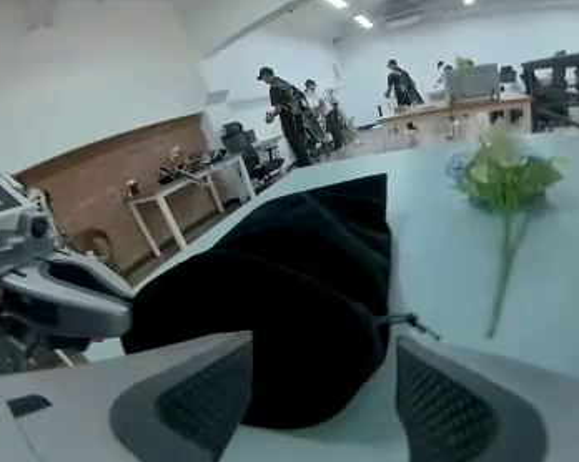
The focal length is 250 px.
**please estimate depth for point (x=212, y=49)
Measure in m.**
2.71 metres.

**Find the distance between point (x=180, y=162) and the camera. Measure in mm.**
2976 millimetres.

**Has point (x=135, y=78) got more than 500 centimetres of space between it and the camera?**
No.

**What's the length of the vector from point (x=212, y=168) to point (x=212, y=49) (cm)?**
167 centimetres.

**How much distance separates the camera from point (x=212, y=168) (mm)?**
2475 millimetres.

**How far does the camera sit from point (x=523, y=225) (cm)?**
22 centimetres.

